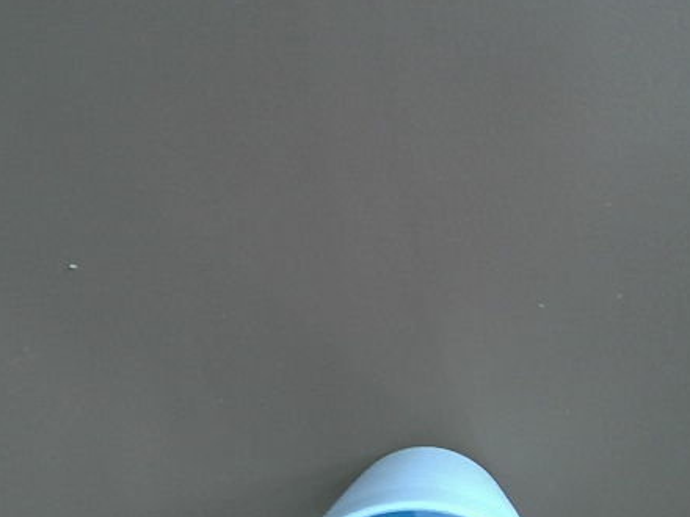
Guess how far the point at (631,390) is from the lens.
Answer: Close to 23.5 cm.
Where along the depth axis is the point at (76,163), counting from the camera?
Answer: Looks like 26.0 cm.
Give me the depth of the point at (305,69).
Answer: Looks like 24.8 cm.
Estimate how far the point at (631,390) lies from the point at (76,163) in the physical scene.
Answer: roughly 20.6 cm
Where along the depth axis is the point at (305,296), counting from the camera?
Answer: 25.0 cm or so.
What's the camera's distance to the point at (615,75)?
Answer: It's about 23.3 cm away.
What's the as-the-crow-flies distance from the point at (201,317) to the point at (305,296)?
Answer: About 3.8 cm, straight-line.
